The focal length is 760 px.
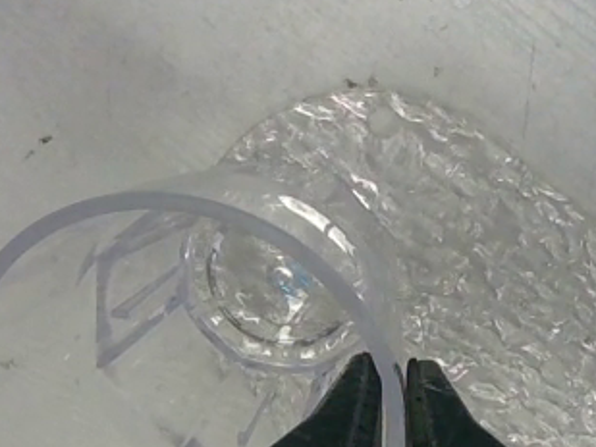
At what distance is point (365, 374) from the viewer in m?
0.128

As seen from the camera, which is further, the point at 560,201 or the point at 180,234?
the point at 180,234

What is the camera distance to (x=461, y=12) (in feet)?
0.710

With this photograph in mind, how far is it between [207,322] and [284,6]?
3.99 inches

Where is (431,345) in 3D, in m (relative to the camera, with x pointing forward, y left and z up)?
(0.242, -0.043, -0.040)

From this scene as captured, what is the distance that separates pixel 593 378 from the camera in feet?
0.765

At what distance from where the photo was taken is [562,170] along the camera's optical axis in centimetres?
22.1

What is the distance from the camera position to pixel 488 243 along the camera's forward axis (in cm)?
23.0

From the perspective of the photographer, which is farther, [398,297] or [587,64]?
[398,297]

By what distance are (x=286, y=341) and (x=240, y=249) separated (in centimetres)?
3.4

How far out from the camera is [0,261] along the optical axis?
0.846 feet

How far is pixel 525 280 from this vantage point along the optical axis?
23.0 cm

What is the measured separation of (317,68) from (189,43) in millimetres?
38

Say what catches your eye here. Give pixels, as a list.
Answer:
- clear plastic cup (83, 330)

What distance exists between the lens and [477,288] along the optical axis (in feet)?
0.769

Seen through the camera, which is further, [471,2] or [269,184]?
[269,184]

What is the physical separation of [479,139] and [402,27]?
39mm

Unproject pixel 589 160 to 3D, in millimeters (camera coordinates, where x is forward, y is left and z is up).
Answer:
(219, -87, 19)
